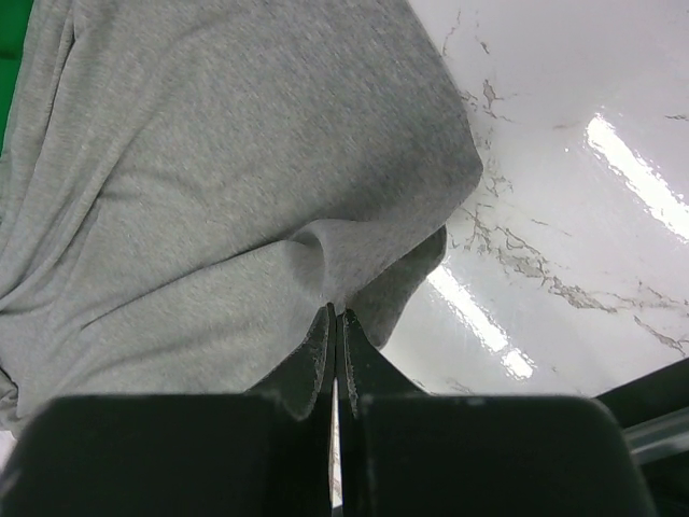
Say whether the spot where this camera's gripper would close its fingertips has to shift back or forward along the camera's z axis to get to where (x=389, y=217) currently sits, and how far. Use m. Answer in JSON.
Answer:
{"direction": "forward", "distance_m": 0.115}

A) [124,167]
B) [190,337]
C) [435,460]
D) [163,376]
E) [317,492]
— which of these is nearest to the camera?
[435,460]

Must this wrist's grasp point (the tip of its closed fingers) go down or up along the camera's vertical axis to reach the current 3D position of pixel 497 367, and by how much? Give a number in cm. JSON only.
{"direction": "down", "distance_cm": 4.8}

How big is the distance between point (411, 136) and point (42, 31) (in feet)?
1.039

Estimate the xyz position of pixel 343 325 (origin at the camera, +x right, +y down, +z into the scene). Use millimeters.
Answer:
(0, 20, 124)

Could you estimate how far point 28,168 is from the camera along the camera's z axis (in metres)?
0.403

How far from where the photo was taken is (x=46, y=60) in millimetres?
344

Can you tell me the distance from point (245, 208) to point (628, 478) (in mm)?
296

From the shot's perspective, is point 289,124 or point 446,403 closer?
point 446,403

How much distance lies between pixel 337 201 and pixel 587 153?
142 mm

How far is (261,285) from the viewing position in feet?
1.053

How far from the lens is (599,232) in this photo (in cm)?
21.5

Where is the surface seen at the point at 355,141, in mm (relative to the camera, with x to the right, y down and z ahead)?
(8, -71, 255)

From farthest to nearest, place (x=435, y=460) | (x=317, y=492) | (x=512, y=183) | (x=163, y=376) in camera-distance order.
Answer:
(x=163, y=376)
(x=512, y=183)
(x=317, y=492)
(x=435, y=460)

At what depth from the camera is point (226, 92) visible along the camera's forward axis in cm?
28.2

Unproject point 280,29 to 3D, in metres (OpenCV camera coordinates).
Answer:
(-0.037, -0.138, 0.252)

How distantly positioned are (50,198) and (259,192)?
0.250 meters

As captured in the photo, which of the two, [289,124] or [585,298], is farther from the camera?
[289,124]

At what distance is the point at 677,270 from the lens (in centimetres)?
20.6

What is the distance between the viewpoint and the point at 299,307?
32.1 centimetres

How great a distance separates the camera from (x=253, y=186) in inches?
11.70

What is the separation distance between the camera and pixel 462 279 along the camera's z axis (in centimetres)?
25.5

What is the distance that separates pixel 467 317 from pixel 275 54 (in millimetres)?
202

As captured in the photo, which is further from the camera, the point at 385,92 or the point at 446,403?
the point at 385,92

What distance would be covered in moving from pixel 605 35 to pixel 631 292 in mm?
127

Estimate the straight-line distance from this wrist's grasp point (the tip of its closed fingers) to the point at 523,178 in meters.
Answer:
0.138

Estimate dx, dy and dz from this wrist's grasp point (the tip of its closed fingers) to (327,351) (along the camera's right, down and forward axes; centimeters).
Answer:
(-0.2, 0.2, -4.6)
